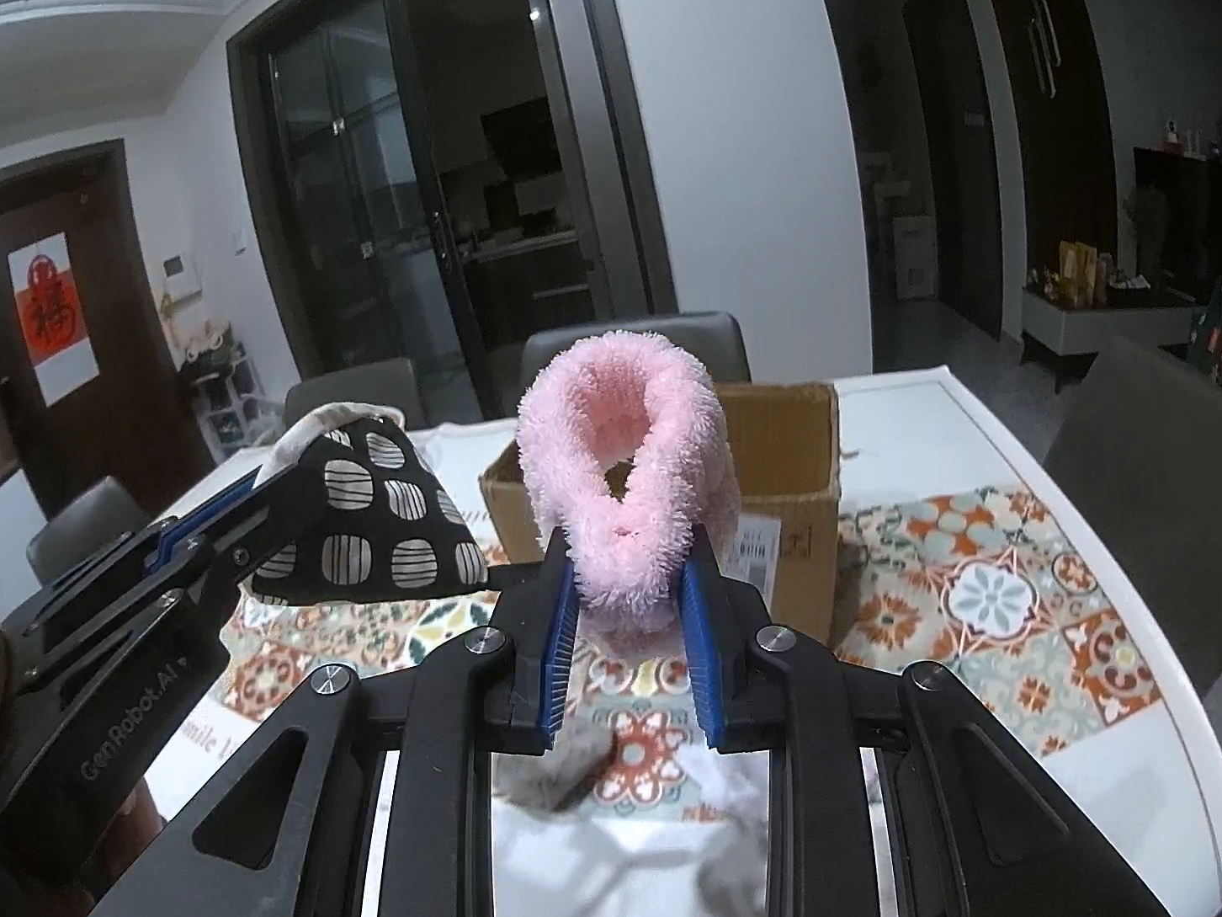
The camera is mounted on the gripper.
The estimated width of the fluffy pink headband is 0.049 metres.
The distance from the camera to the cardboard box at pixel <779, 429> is 0.397 metres.
